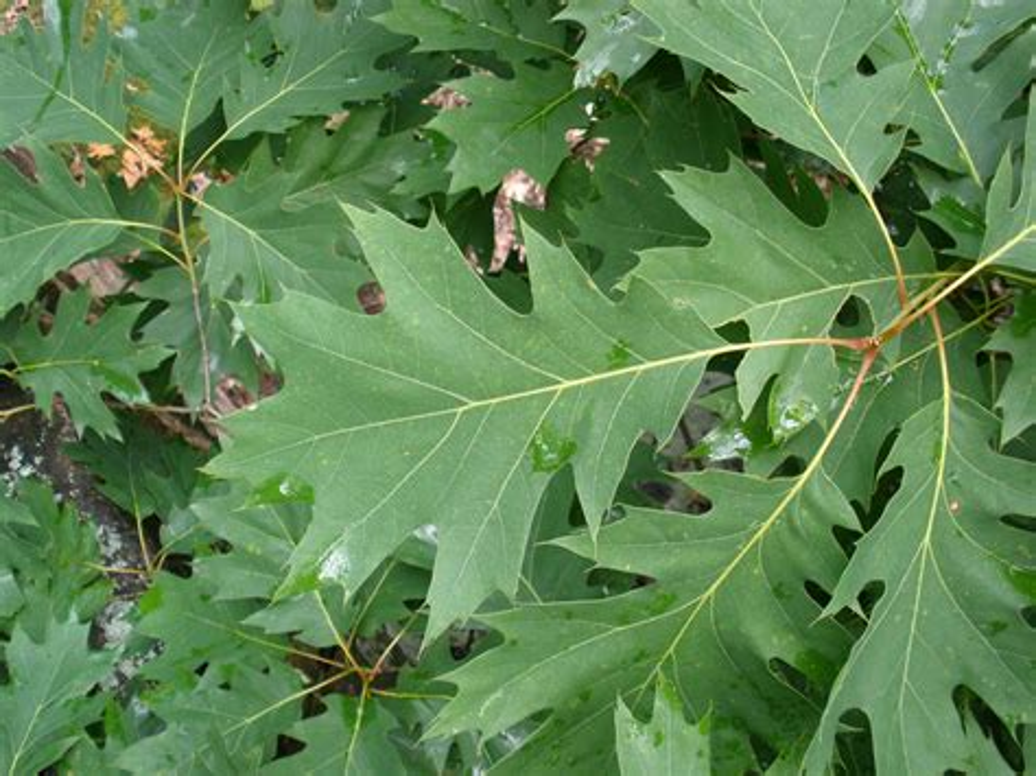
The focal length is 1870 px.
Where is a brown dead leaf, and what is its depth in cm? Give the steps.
Location: (505, 215)
Endpoints: (495, 272), (525, 173)
Apparent size = √((525 − 495)² + (272 − 173)²) = 103 px
Physical size ≈ 4.0 cm
Distance = focal length × physical size / apparent size = 1870 × 4.0 / 103 = 72.6 cm
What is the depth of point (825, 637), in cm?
43.4
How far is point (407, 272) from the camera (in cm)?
40.6
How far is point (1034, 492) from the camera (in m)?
0.42
